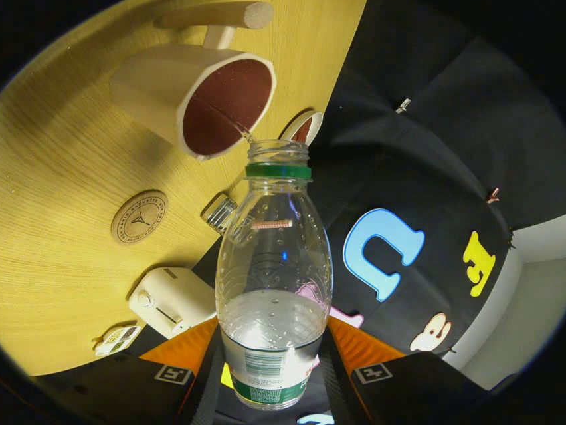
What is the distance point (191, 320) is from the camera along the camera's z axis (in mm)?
301

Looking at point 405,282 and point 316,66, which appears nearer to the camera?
point 316,66

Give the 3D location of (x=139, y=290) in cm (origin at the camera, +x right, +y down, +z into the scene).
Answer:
(-24.3, 14.9, 28.9)

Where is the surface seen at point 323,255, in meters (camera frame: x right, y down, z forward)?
(0.019, 0.023, 0.099)

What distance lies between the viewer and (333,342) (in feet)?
0.312

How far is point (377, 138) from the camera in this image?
85.2cm

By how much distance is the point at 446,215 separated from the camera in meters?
0.768

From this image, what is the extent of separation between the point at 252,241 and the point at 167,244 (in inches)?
12.35

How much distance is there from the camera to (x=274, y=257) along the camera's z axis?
90 millimetres

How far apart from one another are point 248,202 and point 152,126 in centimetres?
8.8

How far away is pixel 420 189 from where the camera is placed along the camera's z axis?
2.593 feet

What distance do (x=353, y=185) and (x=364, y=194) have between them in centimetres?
5.3

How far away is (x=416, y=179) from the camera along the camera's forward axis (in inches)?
31.62

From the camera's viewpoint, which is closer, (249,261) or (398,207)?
(249,261)

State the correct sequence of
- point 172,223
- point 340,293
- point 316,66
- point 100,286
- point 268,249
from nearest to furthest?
1. point 268,249
2. point 100,286
3. point 172,223
4. point 316,66
5. point 340,293

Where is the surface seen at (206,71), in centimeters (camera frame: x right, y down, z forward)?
(-3.6, -8.1, 8.1)

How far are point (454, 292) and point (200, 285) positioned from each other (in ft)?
3.288

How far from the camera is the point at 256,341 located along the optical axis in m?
0.086

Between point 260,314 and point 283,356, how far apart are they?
0.031m

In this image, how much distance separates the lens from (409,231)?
0.728m

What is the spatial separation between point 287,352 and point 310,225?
73 mm

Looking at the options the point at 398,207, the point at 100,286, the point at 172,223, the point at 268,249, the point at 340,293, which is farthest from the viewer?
the point at 398,207
